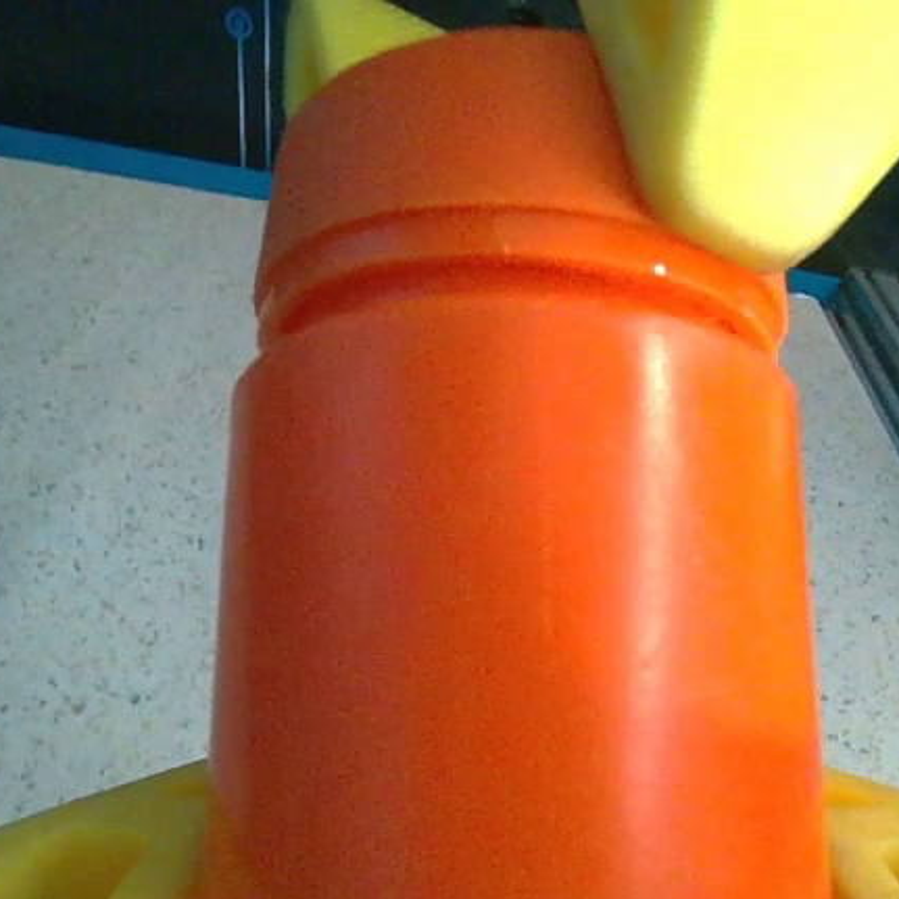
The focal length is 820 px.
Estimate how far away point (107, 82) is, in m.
0.562
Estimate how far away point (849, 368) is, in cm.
52.8
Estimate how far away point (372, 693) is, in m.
0.051
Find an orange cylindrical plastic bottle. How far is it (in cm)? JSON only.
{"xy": [516, 760], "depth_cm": 4.9}
